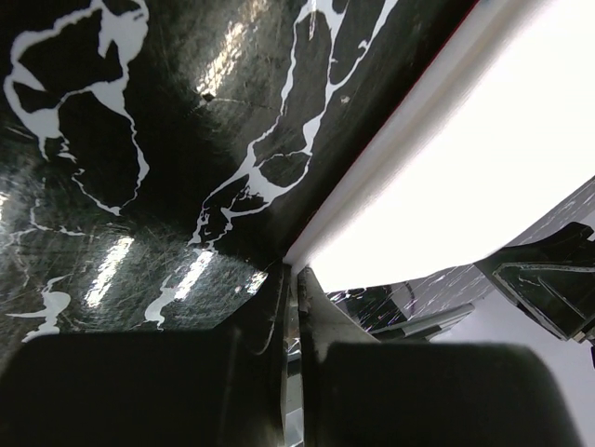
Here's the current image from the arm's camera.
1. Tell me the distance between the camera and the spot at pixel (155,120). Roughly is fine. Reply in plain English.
3 in or so.
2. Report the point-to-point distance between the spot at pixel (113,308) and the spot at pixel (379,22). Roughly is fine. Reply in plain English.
4 in or so.
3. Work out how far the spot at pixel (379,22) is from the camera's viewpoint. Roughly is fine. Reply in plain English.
Maybe 3 in.
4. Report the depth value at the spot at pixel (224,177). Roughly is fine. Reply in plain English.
About 4 in from the camera.
